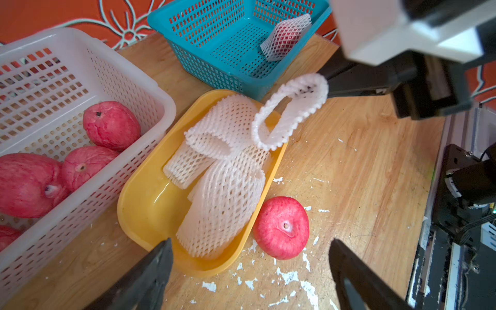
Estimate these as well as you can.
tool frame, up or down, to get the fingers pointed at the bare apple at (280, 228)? down
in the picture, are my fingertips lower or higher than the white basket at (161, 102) lower
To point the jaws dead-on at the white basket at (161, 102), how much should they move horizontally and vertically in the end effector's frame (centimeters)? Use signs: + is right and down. (-13.2, -3.1)
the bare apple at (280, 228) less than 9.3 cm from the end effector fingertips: no
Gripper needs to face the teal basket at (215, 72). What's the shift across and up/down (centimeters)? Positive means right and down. (-6.9, -6.2)
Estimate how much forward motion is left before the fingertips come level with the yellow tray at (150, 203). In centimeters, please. 14.9
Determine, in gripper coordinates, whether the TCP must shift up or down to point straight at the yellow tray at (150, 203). down
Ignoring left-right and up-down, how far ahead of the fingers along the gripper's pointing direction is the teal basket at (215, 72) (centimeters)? 30.0
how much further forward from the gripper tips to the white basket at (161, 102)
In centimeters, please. 19.4
